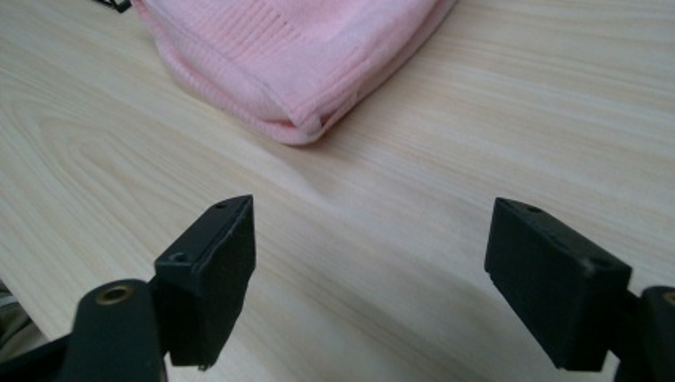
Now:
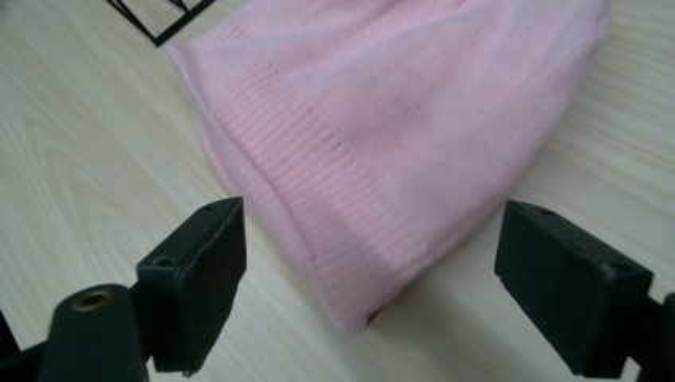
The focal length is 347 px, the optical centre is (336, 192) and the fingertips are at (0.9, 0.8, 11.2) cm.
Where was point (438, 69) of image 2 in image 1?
out of view
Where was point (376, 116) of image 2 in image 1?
out of view
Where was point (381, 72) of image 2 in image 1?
out of view
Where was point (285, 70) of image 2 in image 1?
out of view
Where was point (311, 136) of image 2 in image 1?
[260, 18]
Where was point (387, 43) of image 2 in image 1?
out of view
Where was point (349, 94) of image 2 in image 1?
out of view
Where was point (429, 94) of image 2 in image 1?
out of view
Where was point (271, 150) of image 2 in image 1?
[226, 37]
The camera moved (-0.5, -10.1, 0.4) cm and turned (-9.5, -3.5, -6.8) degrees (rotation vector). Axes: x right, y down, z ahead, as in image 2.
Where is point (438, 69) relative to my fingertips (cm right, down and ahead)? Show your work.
In image 1: out of view, so can't triangulate
Depth ≈ 16.2 cm
Right of the camera = (x - centre x) × depth / focal length = (438 - 336) × 16.2 / 347 = 4.8 cm
Down from the camera = (y - centre y) × depth / focal length = (69 - 192) × 16.2 / 347 = -5.7 cm
Offset = (right, down, depth) - fingertips = (4.8, -5.7, 16.2) - (0.9, 0.8, 11.2) = (3.9, -6.5, 5.0) cm
Would closing now pinch that exact spot? no
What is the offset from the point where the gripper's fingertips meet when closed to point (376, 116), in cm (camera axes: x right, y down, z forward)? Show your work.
In image 1: out of view, so can't triangulate
Depth ≈ 16.2 cm
Right of the camera = (x - centre x) × depth / focal length = (376 - 336) × 16.2 / 347 = 1.9 cm
Down from the camera = (y - centre y) × depth / focal length = (116 - 192) × 16.2 / 347 = -3.5 cm
Offset = (right, down, depth) - fingertips = (1.9, -3.5, 16.2) - (0.9, 0.8, 11.2) = (1.0, -4.3, 5.0) cm
Would closing now pinch that exact spot? no
